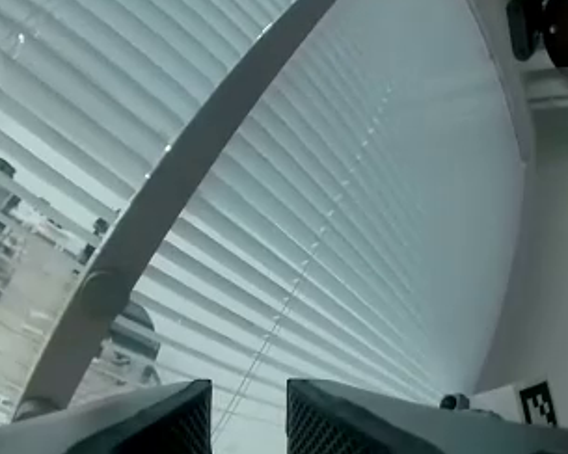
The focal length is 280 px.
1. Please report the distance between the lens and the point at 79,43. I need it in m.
Its depth is about 0.17 meters.
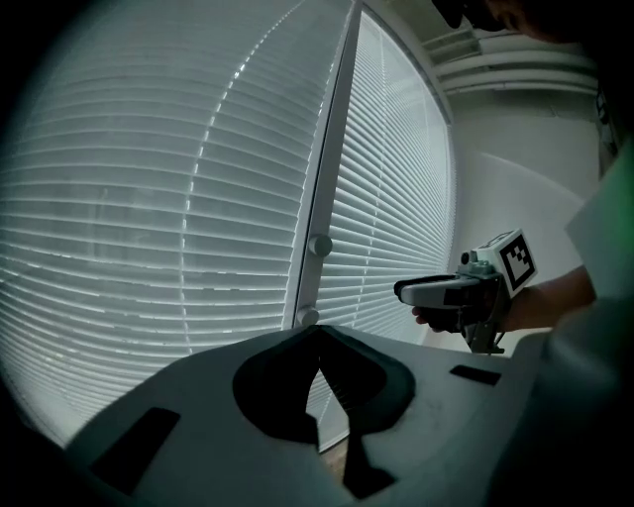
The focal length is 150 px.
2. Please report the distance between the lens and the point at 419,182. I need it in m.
Its depth is about 0.48 meters.
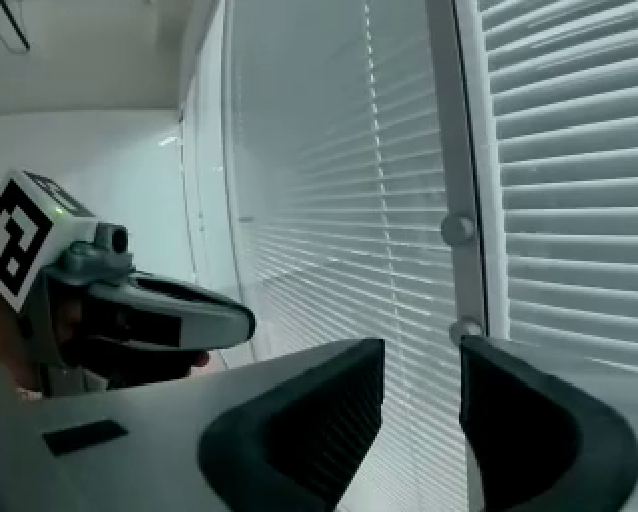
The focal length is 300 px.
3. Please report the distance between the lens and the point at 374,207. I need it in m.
Its depth is about 0.44 meters.
